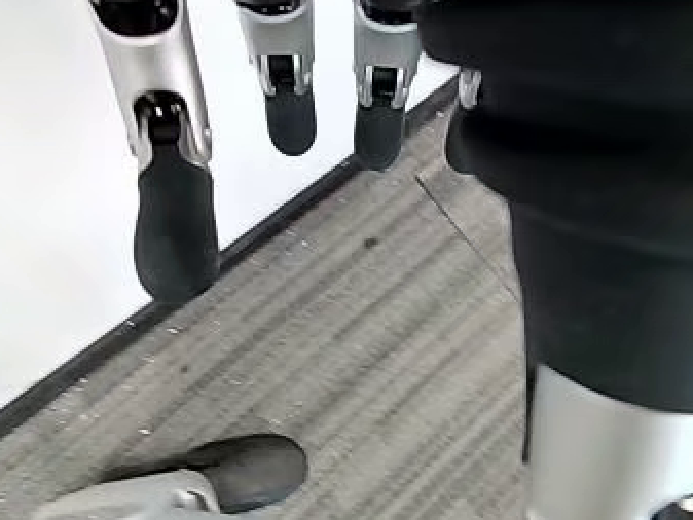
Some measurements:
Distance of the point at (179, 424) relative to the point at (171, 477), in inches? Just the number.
2.1
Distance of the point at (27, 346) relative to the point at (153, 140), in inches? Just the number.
17.5
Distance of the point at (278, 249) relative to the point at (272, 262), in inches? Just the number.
0.5
